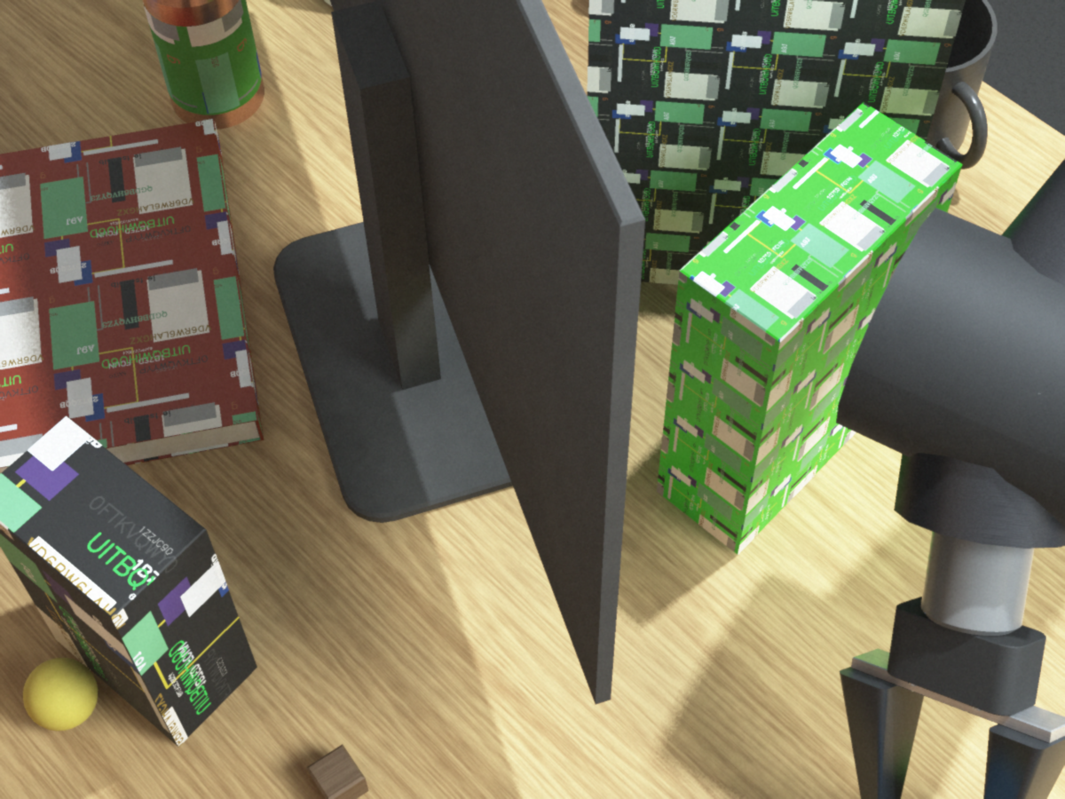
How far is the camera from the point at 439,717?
943 mm

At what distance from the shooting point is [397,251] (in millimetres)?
933

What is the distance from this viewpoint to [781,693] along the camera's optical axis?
0.948m

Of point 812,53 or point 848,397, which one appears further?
point 812,53

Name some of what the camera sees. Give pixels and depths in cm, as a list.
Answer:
- block (337,776): 90.1 cm
- monitor (513,279): 70.8 cm

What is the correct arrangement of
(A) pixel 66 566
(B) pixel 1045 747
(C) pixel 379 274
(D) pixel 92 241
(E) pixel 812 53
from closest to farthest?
(B) pixel 1045 747, (A) pixel 66 566, (E) pixel 812 53, (C) pixel 379 274, (D) pixel 92 241

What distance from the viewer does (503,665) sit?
960 mm

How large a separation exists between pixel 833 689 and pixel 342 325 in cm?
37.9

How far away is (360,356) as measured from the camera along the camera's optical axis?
3.483 feet

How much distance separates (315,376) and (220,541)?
0.397ft

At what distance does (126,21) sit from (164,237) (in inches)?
8.91

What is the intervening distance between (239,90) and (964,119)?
1.606ft

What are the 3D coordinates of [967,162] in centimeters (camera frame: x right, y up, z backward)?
(28.4, 15.5, -110.2)

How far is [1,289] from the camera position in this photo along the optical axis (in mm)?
1075

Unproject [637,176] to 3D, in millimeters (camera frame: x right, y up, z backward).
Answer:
(63, 134, -1013)

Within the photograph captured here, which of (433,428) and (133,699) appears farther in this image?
(433,428)

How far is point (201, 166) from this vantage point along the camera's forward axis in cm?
112.8

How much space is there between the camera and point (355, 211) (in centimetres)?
113.7
